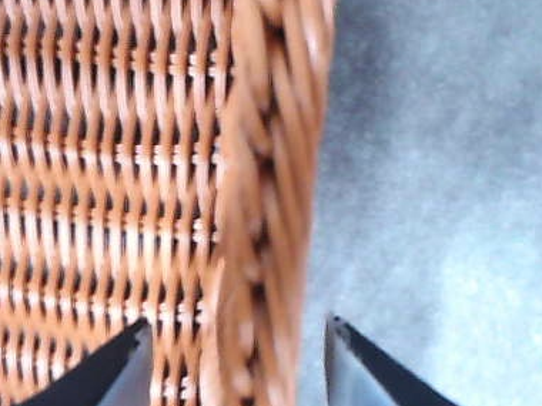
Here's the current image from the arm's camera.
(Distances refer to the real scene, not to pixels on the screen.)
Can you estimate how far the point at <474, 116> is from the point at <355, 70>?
30 millimeters
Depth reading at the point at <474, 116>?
153 millimeters
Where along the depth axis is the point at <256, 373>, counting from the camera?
114 millimeters
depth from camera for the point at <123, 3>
163 millimeters
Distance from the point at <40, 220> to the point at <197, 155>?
52 millimeters
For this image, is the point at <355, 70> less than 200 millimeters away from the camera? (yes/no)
yes
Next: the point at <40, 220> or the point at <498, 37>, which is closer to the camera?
the point at <498, 37>
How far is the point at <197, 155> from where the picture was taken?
165 millimeters
